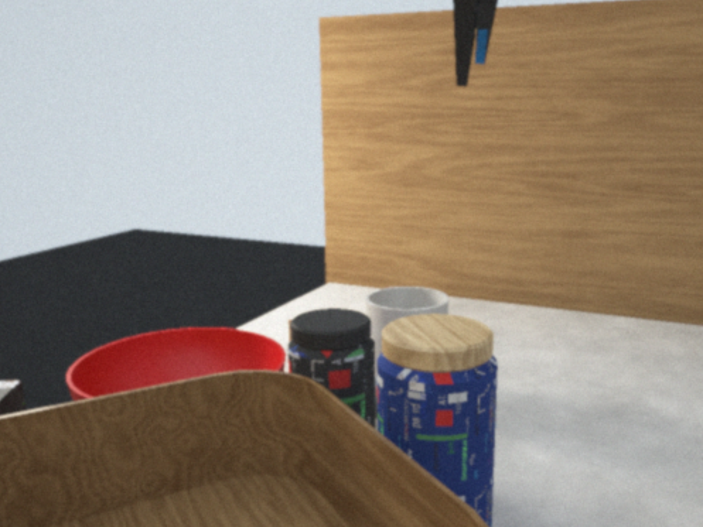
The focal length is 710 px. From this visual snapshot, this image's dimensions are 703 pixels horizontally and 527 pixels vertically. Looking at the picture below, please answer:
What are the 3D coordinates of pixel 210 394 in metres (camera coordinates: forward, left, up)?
(0.512, 0.101, -0.095)

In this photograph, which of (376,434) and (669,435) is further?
(669,435)

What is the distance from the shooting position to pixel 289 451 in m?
0.525

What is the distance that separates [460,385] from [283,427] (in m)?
0.175

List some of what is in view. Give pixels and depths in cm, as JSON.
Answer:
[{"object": "jar", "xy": [442, 400], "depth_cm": 39.8}]

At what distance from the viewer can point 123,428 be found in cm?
48.8

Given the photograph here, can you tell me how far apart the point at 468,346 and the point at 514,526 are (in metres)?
0.152

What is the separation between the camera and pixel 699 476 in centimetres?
52.0

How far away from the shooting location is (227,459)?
20.77 inches

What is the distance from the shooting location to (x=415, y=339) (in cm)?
41.1

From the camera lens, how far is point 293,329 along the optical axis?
52.7 centimetres

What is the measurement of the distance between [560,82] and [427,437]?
0.621m

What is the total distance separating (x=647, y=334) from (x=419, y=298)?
1.045 feet

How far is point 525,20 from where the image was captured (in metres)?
0.888

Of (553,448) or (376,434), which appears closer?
(376,434)

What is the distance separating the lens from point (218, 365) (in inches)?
26.72

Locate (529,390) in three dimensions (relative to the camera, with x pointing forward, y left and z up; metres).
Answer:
(0.681, -0.174, -0.125)
